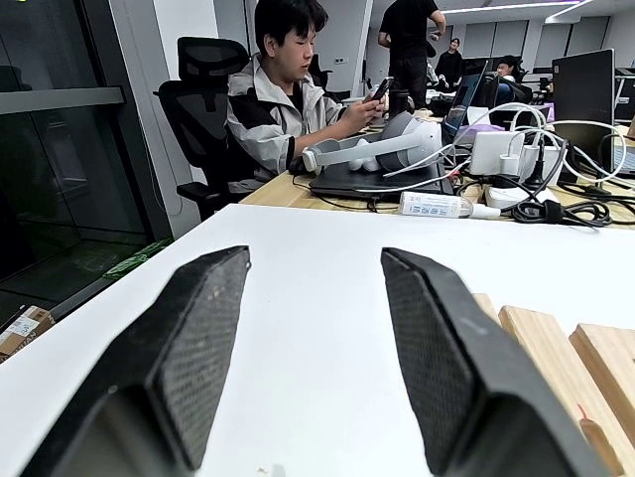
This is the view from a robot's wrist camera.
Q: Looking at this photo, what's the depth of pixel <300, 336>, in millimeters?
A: 250 mm
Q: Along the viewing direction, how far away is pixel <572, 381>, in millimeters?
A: 176 mm
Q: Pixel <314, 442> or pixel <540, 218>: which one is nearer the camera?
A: pixel <314, 442>
